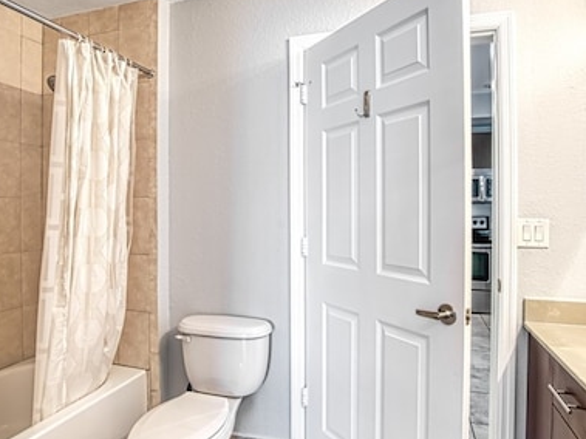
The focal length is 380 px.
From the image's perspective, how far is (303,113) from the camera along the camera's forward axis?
180 cm

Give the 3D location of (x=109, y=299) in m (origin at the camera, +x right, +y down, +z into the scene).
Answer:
(-0.84, 0.36, 1.78)

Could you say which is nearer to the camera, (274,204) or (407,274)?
(407,274)

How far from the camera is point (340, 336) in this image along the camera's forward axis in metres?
1.66

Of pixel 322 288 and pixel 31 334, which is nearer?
pixel 322 288

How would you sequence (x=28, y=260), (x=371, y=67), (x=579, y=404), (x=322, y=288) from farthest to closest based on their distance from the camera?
(x=28, y=260) > (x=322, y=288) > (x=371, y=67) > (x=579, y=404)

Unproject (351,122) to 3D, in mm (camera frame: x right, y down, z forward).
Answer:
(242, -398, 1550)

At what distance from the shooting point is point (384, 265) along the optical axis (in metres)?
1.44

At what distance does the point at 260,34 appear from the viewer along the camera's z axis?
187cm

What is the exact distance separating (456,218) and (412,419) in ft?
2.40

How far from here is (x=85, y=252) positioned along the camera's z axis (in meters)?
1.64

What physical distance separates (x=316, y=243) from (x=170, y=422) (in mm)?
934

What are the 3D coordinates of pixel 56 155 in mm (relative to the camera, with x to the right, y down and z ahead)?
(-959, -264, 1572)

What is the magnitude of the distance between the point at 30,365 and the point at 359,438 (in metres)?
1.70

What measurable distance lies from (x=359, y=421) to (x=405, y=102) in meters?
1.26

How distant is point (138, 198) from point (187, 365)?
0.87 metres

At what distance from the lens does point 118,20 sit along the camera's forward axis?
2025mm

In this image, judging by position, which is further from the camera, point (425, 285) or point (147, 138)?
point (147, 138)

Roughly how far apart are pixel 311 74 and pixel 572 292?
143 cm

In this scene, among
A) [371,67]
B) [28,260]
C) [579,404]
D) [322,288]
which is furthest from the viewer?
[28,260]

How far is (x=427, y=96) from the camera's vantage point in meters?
1.24

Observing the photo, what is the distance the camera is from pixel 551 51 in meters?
1.50

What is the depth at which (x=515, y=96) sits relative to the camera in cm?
150
